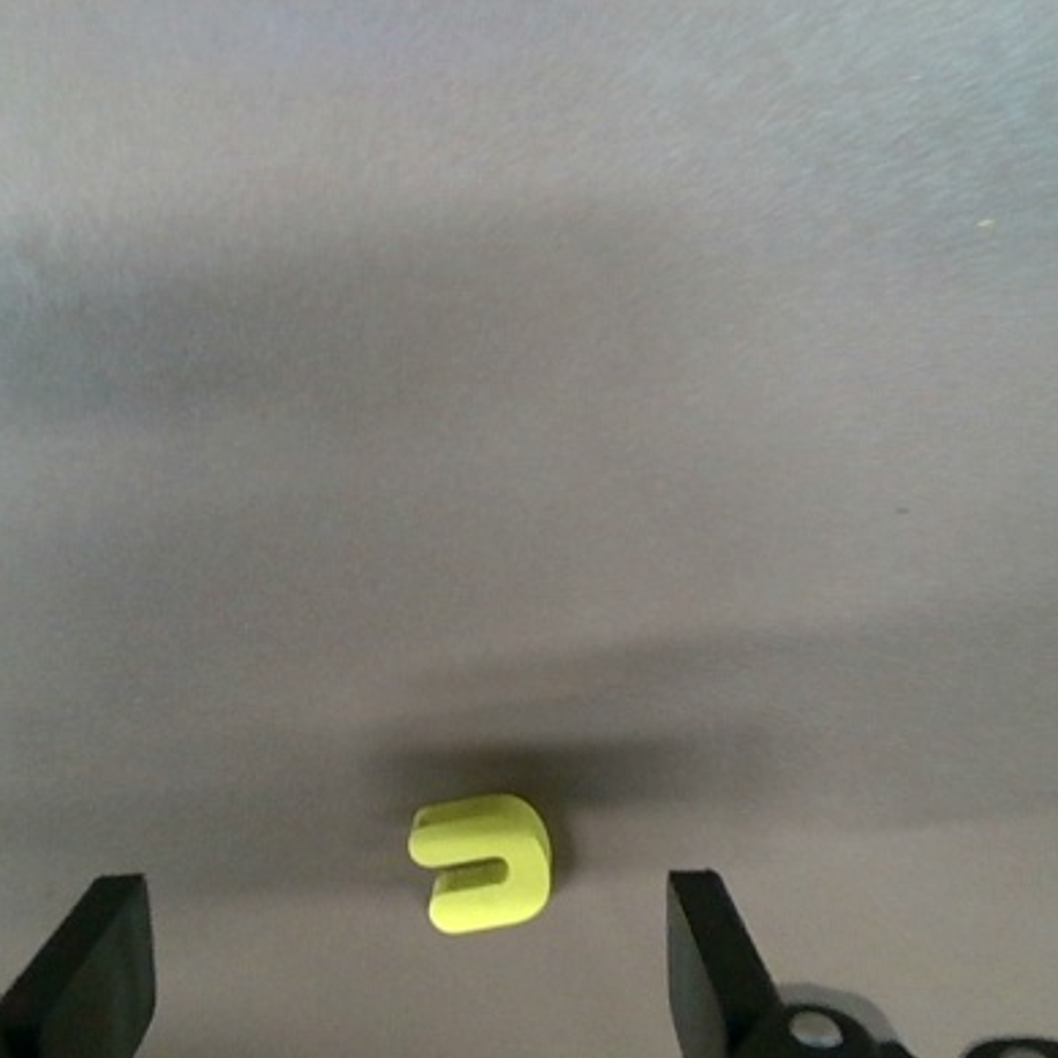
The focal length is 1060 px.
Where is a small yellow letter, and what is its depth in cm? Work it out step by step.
Position in the image: (482, 863)
Endpoints: (470, 797), (496, 927)
Size in pixels = sqrt((496 - 470)^2 + (927 - 797)^2) = 133 px
True size ≈ 2.5 cm
Distance from the camera = focal length * true size / size in pixels = 1060 * 2.5 / 133 = 19.9 cm
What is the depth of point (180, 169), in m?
0.17
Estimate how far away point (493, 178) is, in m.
0.16
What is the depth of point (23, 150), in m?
0.17
